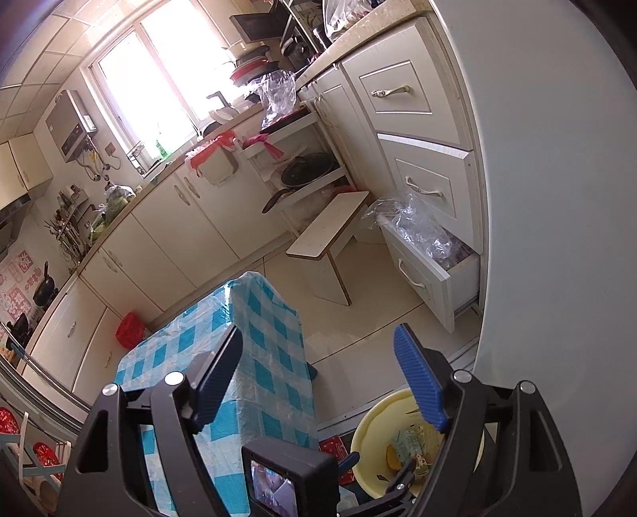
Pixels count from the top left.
What distance is the spot at pixel x=152, y=114 from the camera at?
(A) 14 cm (B) 29 cm (C) 124 cm (D) 60 cm
C
Which is nearer to us in this shot, the spot at pixel x=453, y=108 or the spot at pixel x=191, y=135?
(A) the spot at pixel x=453, y=108 (B) the spot at pixel x=191, y=135
A
Compute the depth of the spot at pixel x=431, y=407 in camera coordinates.
(A) 12 cm (B) 7 cm (C) 21 cm (D) 37 cm
B
What's the straight distance from the spot at pixel x=431, y=407 over to the spot at pixel x=158, y=321?
(A) 93 cm (B) 23 cm (C) 46 cm (D) 189 cm
D
How much more distant than the spot at pixel x=219, y=102 is the spot at pixel x=158, y=321?
(A) 12 cm (B) 109 cm (C) 52 cm (D) 25 cm
D
Need depth of the spot at pixel x=210, y=124 from the camera.
(A) 718 cm (B) 113 cm (C) 209 cm (D) 388 cm
B
